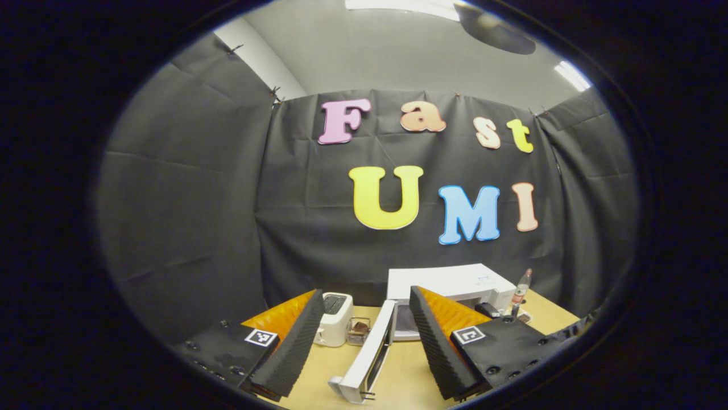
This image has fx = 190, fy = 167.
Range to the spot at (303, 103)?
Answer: Roughly 37.3 inches.
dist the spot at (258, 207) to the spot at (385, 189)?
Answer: Roughly 26.2 inches.
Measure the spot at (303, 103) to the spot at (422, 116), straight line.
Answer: Roughly 29.7 inches.
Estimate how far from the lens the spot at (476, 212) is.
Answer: Roughly 32.1 inches.
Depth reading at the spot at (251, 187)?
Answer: Roughly 30.9 inches.
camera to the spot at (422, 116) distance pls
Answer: Roughly 35.5 inches.
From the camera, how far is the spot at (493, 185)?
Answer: Roughly 32.2 inches.
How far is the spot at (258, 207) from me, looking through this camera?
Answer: Roughly 33.1 inches.
